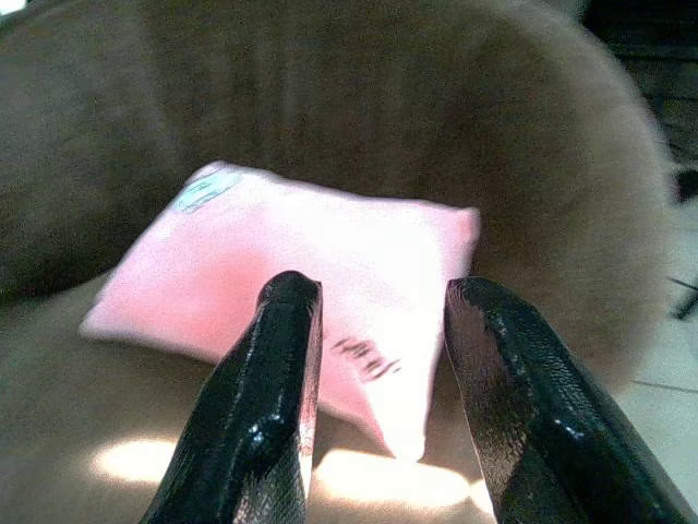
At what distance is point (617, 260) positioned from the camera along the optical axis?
1.123ft

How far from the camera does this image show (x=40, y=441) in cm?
41.9

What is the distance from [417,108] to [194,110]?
0.280 m

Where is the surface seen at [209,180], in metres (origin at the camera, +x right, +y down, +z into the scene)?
(-0.157, -0.086, 0.499)

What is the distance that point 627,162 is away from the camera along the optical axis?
0.355 m

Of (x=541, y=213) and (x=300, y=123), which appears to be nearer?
(x=541, y=213)

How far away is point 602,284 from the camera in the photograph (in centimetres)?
34.6

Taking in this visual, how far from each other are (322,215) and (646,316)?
28.2 centimetres

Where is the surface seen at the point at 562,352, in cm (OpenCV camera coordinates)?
(3.2, 1.4, 6.6)

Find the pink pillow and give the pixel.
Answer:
[326, 274]

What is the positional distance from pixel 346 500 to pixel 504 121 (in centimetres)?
37.6

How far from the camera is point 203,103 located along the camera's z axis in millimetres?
555

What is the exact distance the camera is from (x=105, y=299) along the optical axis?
1.509 feet

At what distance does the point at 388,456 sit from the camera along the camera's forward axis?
401 mm

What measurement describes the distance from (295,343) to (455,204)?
428mm

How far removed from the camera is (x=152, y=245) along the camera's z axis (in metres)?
0.465

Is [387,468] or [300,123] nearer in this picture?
[387,468]

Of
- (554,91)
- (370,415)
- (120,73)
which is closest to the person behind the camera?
(370,415)
